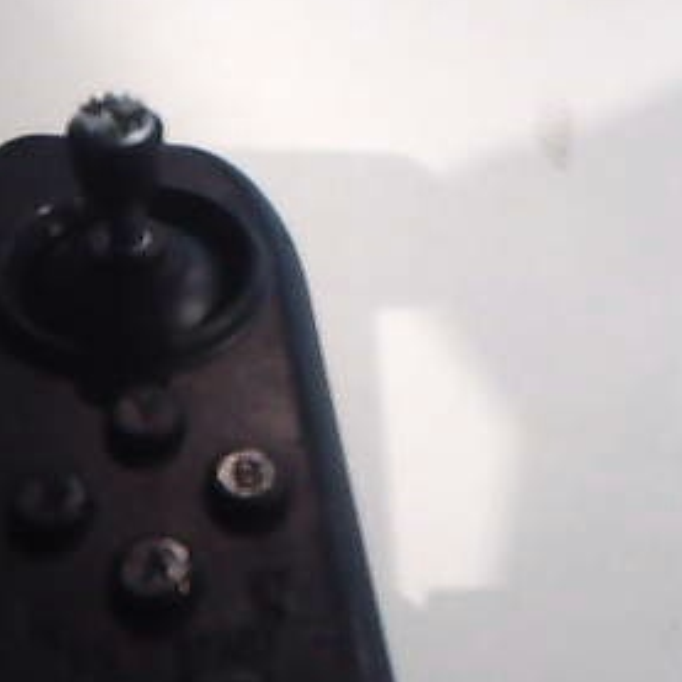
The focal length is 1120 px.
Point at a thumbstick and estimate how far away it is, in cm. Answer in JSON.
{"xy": [114, 136], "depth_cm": 10.7}
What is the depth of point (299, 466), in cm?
10.2
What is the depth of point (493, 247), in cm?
18.5
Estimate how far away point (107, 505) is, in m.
0.10
